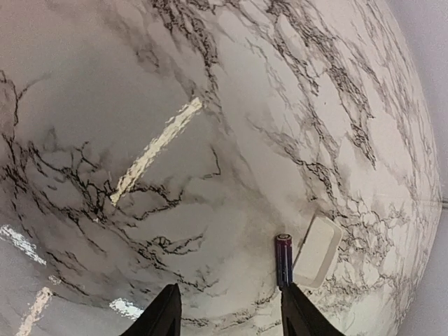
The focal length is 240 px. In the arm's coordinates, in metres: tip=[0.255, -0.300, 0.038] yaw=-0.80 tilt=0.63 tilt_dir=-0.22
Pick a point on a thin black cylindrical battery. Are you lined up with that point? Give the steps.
Thin black cylindrical battery: pixel (283, 241)
Where the gripper would land if it went straight down: (196, 264)
Gap right in the picture ≈ 0.059 m
Gap up in the picture ≈ 0.002 m
Picture right, in the arm's axes = (cos(yaw), sin(yaw)) = (cos(-0.80), sin(-0.80)) = (0.697, -0.717)
Picture up, in the arm's axes = (-sin(yaw), cos(yaw)) = (0.717, 0.697)
Move = gap right × picture right + gap up × picture up = 0.059 × (0.697, -0.717) + 0.002 × (0.717, 0.697) = (0.043, -0.041) m
Goal = tip + move = (0.255, -0.300) + (0.043, -0.041) = (0.298, -0.341) m
Distance to move = √(0.043² + (-0.041)²) = 0.059 m
Lined up (within 0.02 m)? 0.059 ≥ 0.02, so no
